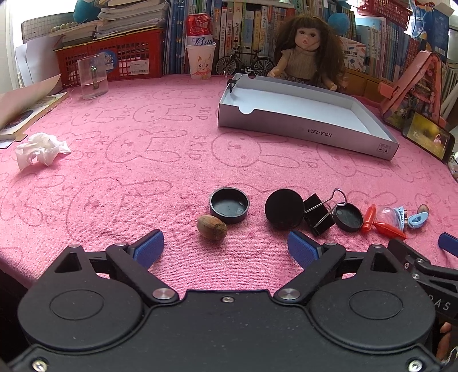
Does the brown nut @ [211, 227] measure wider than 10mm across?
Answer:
Yes.
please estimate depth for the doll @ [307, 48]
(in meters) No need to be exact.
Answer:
0.43m.
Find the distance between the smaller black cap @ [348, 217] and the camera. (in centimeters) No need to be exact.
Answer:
19cm.
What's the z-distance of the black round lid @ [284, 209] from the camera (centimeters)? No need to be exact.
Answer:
17cm.
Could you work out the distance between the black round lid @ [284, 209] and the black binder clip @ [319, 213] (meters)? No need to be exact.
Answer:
0.03m.
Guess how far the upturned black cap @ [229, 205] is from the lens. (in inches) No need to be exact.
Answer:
7in.
